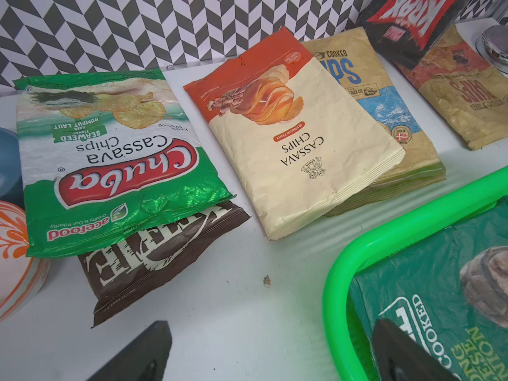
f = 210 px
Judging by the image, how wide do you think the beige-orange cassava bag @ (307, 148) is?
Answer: Around 7.5 in, I'd say.
